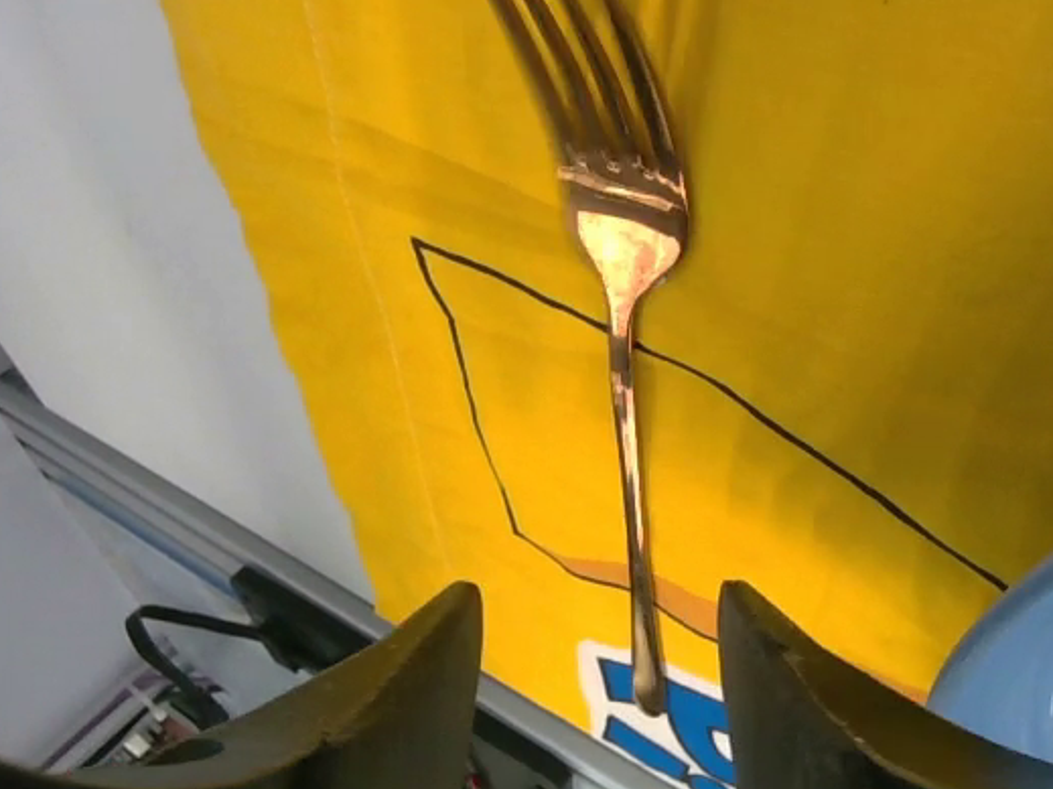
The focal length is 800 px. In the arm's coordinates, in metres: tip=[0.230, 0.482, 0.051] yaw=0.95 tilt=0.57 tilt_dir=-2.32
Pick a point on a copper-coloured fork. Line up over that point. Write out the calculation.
Copper-coloured fork: pixel (621, 394)
Where the gripper would land: (679, 488)
Gap right in the image ≈ -0.014 m
Gap up in the image ≈ 0.021 m
Image right, in the arm's axes = (cos(yaw), sin(yaw)) = (cos(0.95), sin(0.95)) = (0.582, 0.813)
Image up, in the arm's axes = (-sin(yaw), cos(yaw)) = (-0.813, 0.582)
Move = gap right × image right + gap up × image up = -0.014 × (0.582, 0.813) + 0.021 × (-0.813, 0.582) = (-0.025, 0.001) m
New position = tip + move = (0.230, 0.482) + (-0.025, 0.001) = (0.205, 0.483) m
Distance to move = √((-0.025)² + 0.001²) = 0.025 m
Lined up before moving (within 0.02 m)? 0.025 ≥ 0.02, so no
